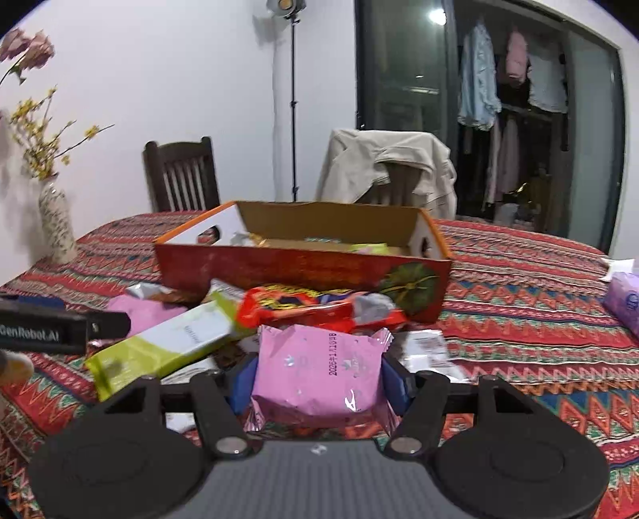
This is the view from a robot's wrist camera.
The beige jacket @ (393, 143) lies at roughly 1.07 meters from the camera.
Ranking the pink snack packet @ (320, 371) and the red cardboard box @ (304, 268) by depth, the farther comes out as the red cardboard box.
Pixel (513, 289) is at a depth of 0.35 meters.
Between pixel (433, 54) and pixel (469, 95), the one closer to the camera is pixel (433, 54).
